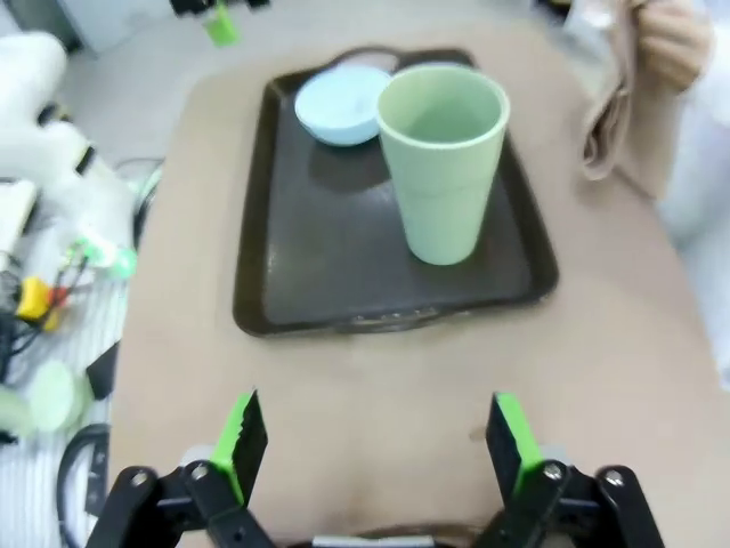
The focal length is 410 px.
Edge to edge, how wide is the tall pale green cup at x=441, y=113?
(A) 1.4 centimeters (B) 7.3 centimeters (C) 2.4 centimeters (D) 4.2 centimeters
B
Between the dark tray at x=327, y=263 and the tall pale green cup at x=441, y=113, what's the distance?
(A) 9.8 centimeters (B) 17.3 centimeters (C) 5.5 centimeters (D) 30.7 centimeters
B
